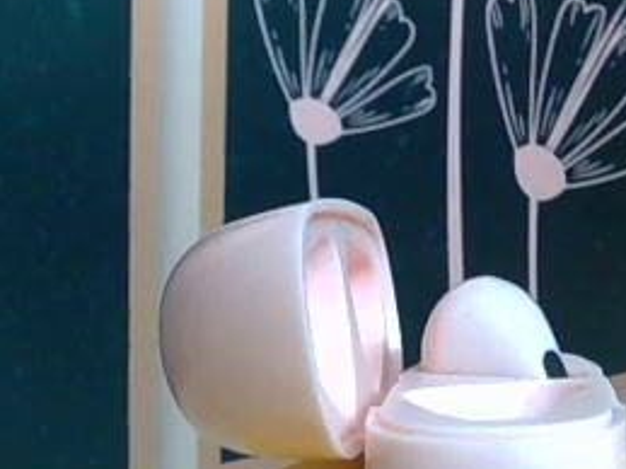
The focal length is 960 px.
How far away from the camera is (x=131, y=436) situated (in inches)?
18.13

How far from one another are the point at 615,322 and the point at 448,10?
235 millimetres

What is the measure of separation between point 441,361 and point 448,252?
0.44m

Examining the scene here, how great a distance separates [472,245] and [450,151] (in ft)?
0.18

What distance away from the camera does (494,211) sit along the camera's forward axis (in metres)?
0.54

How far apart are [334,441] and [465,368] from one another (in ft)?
0.05

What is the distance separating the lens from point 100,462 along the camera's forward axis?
456 mm

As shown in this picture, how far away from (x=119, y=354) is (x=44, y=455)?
0.05 metres

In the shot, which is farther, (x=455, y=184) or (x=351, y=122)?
(x=455, y=184)

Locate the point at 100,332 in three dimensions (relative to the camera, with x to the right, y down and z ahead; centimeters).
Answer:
(-9.1, 4.2, 44.6)

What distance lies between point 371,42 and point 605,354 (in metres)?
0.26

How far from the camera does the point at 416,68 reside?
1.628 ft

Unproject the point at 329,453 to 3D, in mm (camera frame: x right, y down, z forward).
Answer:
(2, 18, 80)

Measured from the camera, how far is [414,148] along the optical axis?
1.652ft

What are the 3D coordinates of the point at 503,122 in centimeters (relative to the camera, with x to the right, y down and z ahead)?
(10.7, -6.3, 52.8)

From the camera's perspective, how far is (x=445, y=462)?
7.0cm

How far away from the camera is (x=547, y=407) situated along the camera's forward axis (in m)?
0.07

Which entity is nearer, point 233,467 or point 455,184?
point 233,467

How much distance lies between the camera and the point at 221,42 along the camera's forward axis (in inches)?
17.59

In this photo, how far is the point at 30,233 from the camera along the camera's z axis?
1.395 feet
